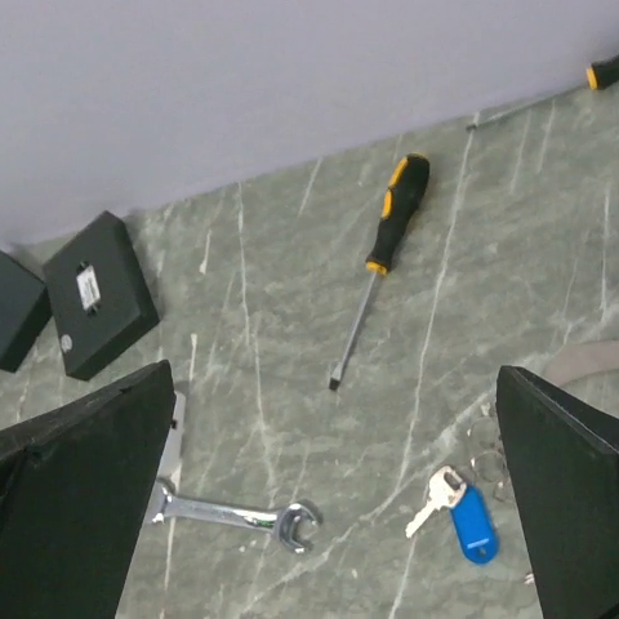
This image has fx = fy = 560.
(1) For the blue tag at pixel (470, 516) to come late in a sideways sweep across the picture, which side should the sweep start on, left or right?
Solution: left
(2) Drag the blue tag at pixel (470, 516) horizontally toward the nearest side edge of the frame. Which of its sides is at the front, right or left?
Solution: right
